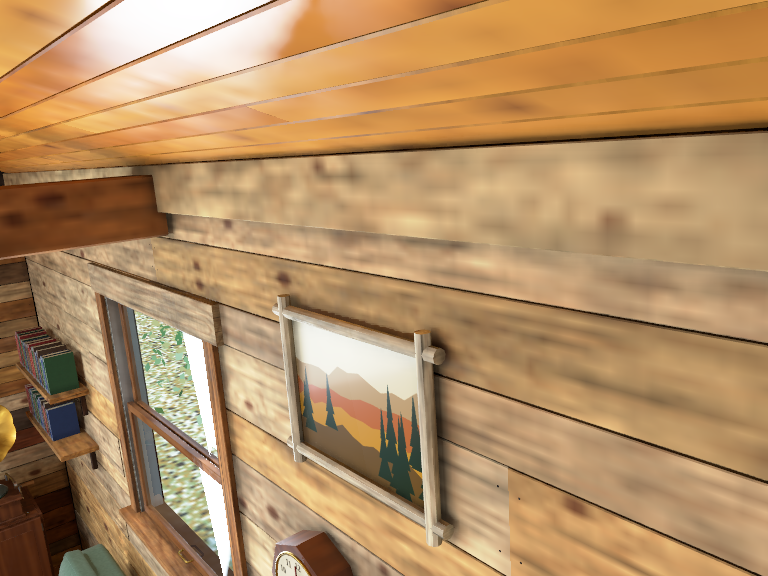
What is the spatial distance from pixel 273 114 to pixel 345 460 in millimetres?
833

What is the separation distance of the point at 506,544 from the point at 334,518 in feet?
1.985

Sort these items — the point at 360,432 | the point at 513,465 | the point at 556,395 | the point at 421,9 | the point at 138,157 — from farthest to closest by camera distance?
the point at 138,157
the point at 360,432
the point at 513,465
the point at 556,395
the point at 421,9

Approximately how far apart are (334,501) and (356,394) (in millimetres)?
371

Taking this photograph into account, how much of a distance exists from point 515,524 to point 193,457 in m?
1.622

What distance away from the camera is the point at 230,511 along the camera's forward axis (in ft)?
6.988

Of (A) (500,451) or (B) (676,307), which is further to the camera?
(A) (500,451)

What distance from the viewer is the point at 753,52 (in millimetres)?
521

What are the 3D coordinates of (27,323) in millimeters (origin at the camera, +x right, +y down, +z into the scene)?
(-2364, 235, 4244)

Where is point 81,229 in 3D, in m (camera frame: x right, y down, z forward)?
(-0.915, -0.177, 1.937)

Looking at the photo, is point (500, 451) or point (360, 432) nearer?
point (500, 451)

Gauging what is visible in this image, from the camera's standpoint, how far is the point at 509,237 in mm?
965

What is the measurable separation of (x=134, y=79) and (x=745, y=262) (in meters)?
0.888

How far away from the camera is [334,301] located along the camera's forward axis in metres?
1.446

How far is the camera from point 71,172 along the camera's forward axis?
9.150 feet

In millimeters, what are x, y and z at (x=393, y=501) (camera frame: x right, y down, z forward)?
(20, 450, 1350)

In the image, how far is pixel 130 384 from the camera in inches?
118.28

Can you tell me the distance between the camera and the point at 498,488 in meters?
1.148

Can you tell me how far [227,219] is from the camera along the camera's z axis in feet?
5.862

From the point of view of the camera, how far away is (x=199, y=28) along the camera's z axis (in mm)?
706

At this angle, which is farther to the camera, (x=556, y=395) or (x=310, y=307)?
(x=310, y=307)

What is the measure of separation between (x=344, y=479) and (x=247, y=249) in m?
0.660

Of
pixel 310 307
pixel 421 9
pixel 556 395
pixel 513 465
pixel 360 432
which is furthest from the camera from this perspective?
pixel 310 307
